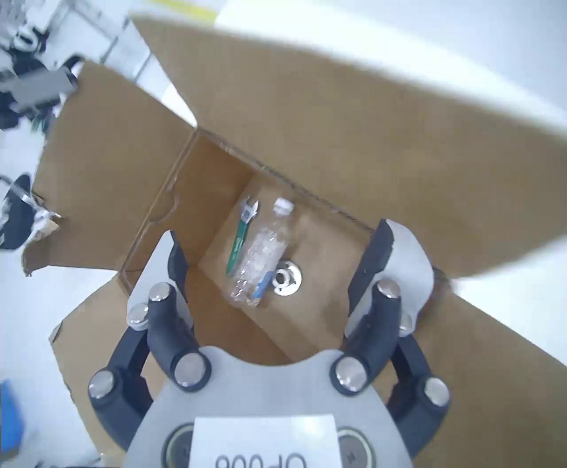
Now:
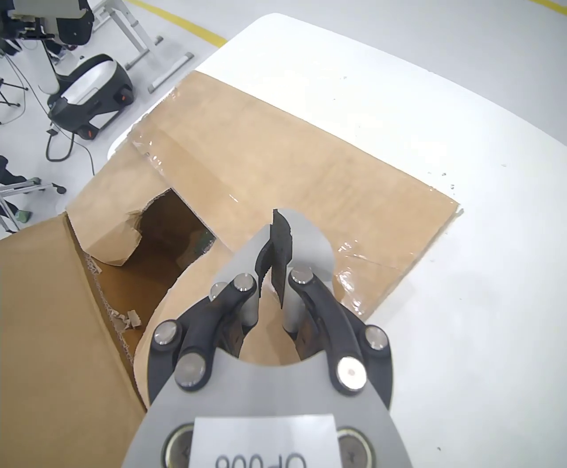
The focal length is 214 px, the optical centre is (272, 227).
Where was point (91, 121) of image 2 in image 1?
hidden
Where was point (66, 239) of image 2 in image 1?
[126, 292]
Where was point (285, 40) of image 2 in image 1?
[265, 22]
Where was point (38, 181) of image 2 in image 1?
hidden
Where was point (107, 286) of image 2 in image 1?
hidden
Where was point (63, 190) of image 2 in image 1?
hidden
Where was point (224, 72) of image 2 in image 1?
hidden
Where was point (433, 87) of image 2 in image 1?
[432, 64]
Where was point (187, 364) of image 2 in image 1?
on the gripper
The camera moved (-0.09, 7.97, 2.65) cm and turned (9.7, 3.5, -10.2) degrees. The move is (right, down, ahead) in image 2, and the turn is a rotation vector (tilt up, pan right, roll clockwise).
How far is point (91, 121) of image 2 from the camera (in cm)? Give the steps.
Same point in image 1: hidden, so can't triangulate
Depth ≈ 178.6 cm
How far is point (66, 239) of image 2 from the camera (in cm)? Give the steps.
Same point in image 1: (126, 292)
Lens distortion: too large to triangulate
Depth ≈ 22.1 cm
